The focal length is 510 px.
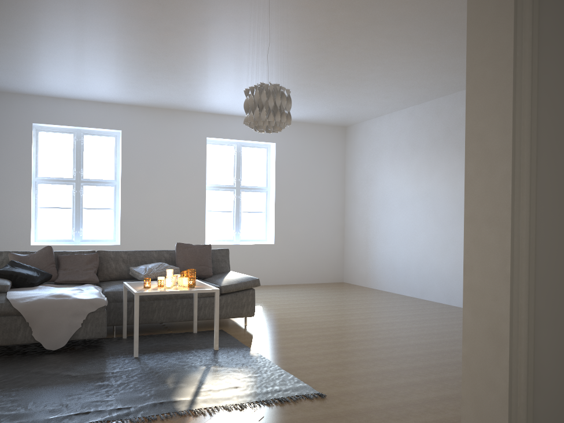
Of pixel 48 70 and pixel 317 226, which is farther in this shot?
pixel 317 226

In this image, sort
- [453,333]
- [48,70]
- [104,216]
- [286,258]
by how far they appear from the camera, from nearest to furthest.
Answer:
[453,333] → [48,70] → [104,216] → [286,258]

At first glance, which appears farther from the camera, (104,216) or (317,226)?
(317,226)

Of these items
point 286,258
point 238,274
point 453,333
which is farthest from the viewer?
point 286,258

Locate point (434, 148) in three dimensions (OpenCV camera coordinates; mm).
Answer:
(2106, -869, 7113)

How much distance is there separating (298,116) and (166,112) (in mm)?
2091

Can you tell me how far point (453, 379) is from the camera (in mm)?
3487

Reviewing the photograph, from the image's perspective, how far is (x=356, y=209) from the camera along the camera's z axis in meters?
8.88

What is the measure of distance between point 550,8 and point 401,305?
5.76m

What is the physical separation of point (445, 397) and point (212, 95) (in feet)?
17.0

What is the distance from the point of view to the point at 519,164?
1163 mm

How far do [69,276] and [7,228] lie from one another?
8.77 feet

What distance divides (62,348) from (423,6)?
13.1ft

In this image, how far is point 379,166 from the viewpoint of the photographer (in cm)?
831

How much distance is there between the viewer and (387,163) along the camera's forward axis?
8.11 meters

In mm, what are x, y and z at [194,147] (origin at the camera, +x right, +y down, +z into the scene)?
(-1382, -1006, 8127)

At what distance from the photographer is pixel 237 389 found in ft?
10.5

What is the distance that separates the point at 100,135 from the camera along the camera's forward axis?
25.5ft

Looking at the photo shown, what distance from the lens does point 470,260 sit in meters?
1.26

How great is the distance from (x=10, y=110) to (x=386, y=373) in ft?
20.4

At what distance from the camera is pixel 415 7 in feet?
13.6

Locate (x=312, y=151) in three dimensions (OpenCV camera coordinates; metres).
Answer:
(0.54, -1.04, 8.99)
